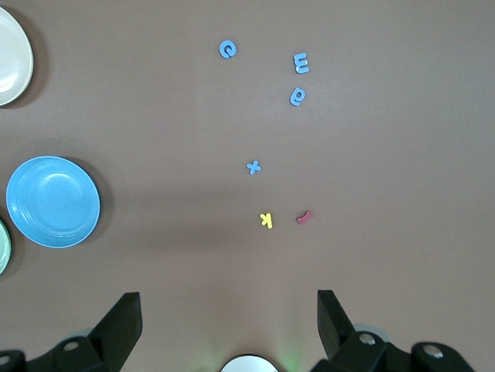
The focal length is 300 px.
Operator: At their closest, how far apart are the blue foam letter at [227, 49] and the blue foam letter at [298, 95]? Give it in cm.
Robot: 13.7
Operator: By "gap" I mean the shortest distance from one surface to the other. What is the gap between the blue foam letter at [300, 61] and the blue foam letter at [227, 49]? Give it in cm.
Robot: 11.4
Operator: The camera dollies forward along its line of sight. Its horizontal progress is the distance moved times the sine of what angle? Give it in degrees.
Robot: 9
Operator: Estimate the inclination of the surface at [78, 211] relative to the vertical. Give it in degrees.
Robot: 89
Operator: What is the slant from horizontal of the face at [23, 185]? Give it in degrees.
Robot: 25
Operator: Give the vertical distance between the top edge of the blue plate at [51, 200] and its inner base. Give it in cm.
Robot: 1.8
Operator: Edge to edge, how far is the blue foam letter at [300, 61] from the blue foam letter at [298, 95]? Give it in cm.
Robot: 2.7
